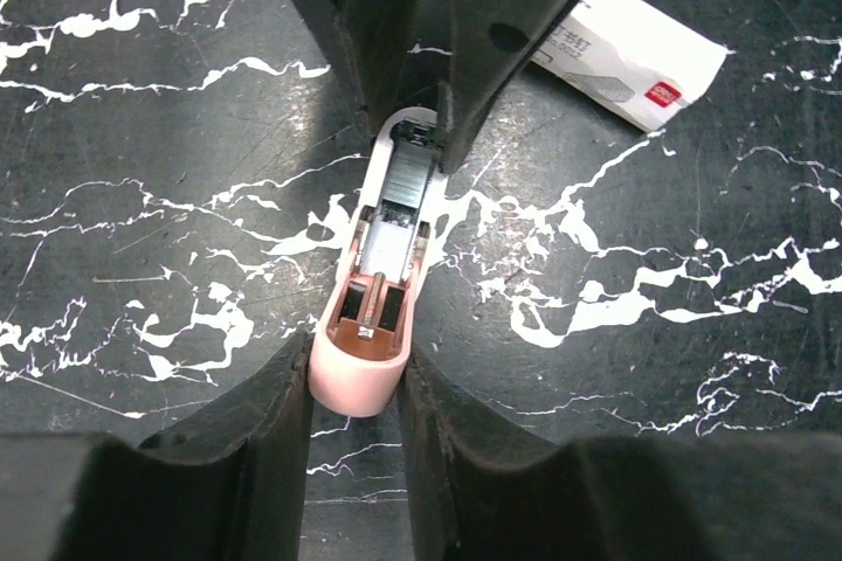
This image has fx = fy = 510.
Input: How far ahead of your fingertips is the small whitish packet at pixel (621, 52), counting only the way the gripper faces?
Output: About 7.3 centimetres along the axis.
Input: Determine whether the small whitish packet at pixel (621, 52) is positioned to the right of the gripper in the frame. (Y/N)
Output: Y
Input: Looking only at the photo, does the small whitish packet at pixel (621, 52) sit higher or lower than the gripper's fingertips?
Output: The small whitish packet at pixel (621, 52) is higher in the photo.
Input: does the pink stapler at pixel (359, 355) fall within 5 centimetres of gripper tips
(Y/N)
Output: Y
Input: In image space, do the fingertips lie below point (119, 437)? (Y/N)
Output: N.
